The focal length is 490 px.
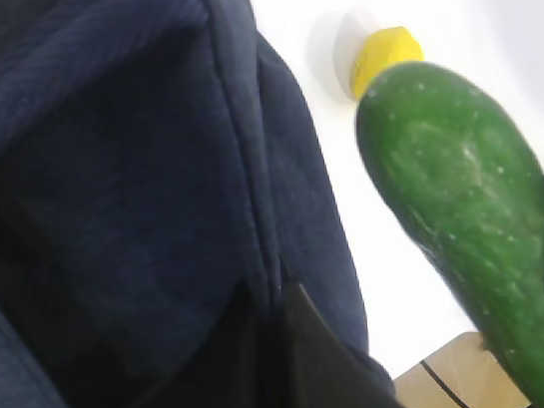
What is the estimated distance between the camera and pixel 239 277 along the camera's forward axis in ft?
0.362

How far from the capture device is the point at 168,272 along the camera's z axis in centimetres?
11.7

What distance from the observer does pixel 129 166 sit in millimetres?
111

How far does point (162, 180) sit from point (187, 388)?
2.00 inches

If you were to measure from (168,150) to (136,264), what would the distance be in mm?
29

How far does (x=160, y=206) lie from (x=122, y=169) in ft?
0.040

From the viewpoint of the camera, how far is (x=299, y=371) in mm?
80

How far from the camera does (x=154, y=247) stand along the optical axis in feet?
0.379

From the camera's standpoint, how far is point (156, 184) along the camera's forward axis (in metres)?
0.112

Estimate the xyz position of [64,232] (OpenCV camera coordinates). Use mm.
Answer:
(-47, 7, 112)

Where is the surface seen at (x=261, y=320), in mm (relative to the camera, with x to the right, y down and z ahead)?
(-2, 23, 100)

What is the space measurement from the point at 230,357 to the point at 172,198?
0.042 meters

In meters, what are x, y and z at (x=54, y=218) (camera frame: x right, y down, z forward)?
(-0.049, 0.003, 0.111)

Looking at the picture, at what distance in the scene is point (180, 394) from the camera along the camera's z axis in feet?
0.242

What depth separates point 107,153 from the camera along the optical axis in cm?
10.9

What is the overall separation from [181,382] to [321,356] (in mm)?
24

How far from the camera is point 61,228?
0.112 metres
